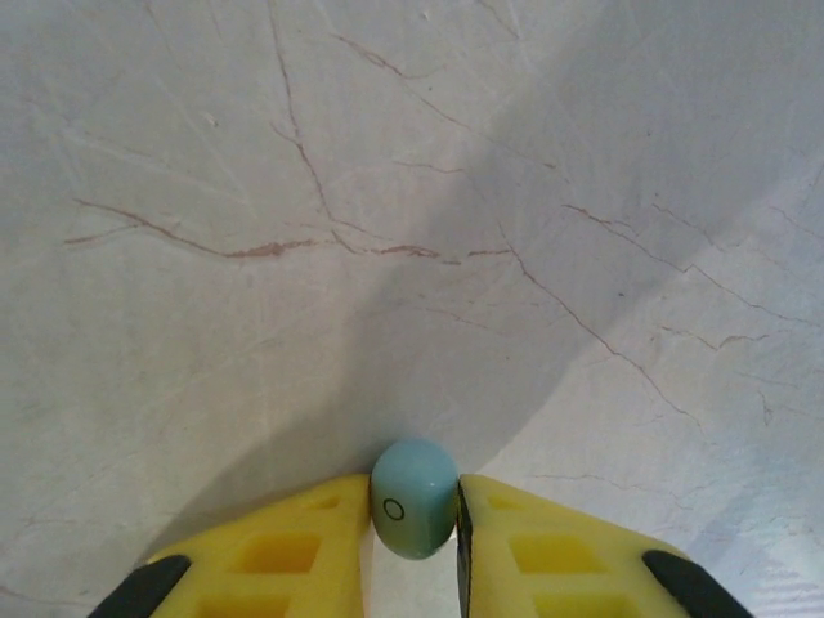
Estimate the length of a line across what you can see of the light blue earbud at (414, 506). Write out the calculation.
True size ≈ 2.0 cm
Opposite edges: (414, 438), (414, 559)
Apparent size = 559 − 438 = 121 px
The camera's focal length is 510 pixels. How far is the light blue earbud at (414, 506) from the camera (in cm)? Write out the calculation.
Depth = focal length × true size / apparent size = 510 × 2.0 / 121 = 8.4 cm
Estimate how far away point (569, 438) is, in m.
0.122
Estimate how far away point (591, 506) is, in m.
0.135
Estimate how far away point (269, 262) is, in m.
0.073
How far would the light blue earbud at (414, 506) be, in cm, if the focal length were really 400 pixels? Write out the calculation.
Depth = focal length × true size / apparent size = 400 × 2.0 / 121 = 6.6 cm
